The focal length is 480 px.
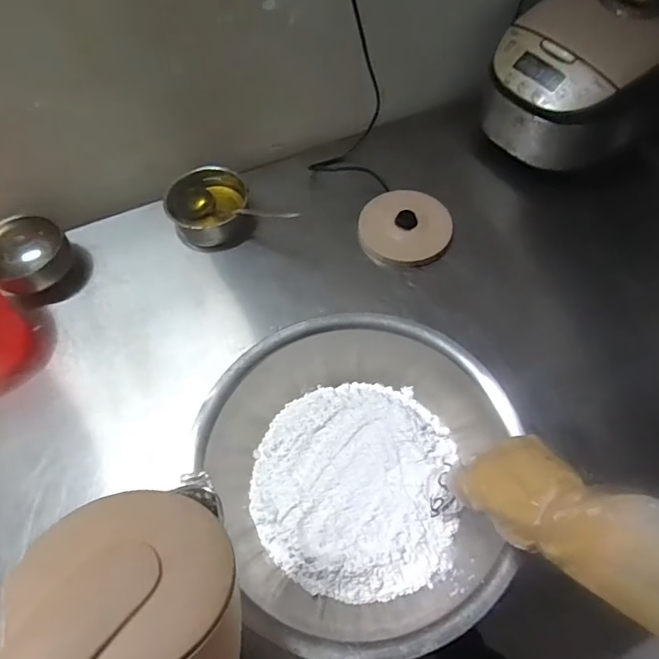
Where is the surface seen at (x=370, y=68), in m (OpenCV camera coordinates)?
(0.068, -0.428, 0.789)

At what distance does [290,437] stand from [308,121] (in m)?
0.589

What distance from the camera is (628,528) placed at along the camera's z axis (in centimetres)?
34.6

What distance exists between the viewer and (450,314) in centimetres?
72.3

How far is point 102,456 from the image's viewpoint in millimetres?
657

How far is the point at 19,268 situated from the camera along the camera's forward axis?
0.779 metres

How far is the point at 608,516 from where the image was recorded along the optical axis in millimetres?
357

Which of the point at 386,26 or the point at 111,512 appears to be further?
the point at 386,26

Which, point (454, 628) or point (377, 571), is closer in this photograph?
point (454, 628)

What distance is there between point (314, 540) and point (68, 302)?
55.0 centimetres

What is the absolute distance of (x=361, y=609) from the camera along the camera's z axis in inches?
20.96

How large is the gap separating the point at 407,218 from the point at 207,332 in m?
0.380

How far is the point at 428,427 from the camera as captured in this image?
1.990 ft

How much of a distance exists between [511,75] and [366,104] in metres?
0.247

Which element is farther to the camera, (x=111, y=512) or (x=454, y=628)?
(x=454, y=628)

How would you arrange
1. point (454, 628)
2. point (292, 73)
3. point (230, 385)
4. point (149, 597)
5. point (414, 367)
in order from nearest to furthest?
1. point (149, 597)
2. point (454, 628)
3. point (230, 385)
4. point (414, 367)
5. point (292, 73)

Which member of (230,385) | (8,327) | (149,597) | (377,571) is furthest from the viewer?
(8,327)

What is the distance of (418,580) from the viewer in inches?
20.87

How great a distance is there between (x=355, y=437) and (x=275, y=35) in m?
0.648

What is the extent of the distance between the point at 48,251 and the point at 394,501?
675 millimetres

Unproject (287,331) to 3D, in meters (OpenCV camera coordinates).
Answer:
(-0.053, 0.003, 0.614)

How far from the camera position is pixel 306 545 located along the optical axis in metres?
0.543

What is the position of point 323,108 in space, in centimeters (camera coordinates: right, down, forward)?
(-1.1, -39.6, 86.5)
